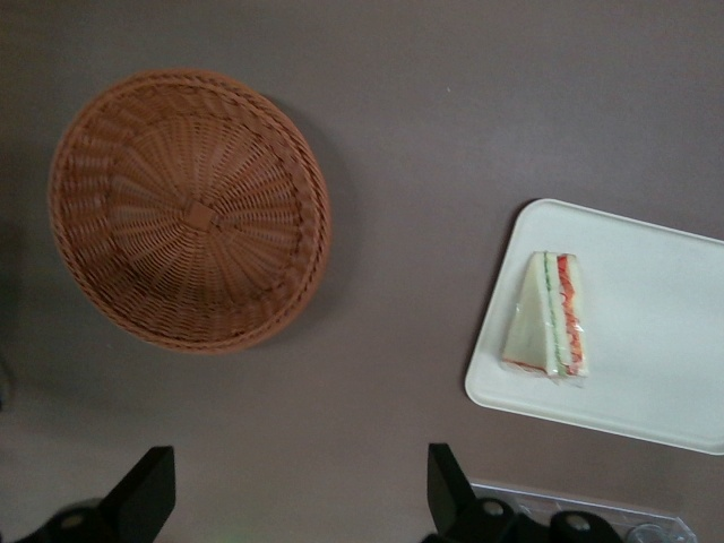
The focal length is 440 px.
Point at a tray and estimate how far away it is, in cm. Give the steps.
Location: (656, 338)
Edges: (591, 429), (634, 221)
Size in the image = sqrt((634 - 591)^2 + (429 - 221)^2) = 212 px
Actual size ≈ 27.0 cm
Depth = focal length * actual size / size in the image = 440 * 27.0 / 212 = 56.0 cm
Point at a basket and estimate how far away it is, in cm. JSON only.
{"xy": [188, 208], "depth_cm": 49.1}
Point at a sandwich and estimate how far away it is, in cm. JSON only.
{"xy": [549, 316], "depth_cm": 48.4}
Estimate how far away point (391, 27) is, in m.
0.45
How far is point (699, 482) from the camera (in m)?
0.59
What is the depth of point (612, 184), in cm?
49.1
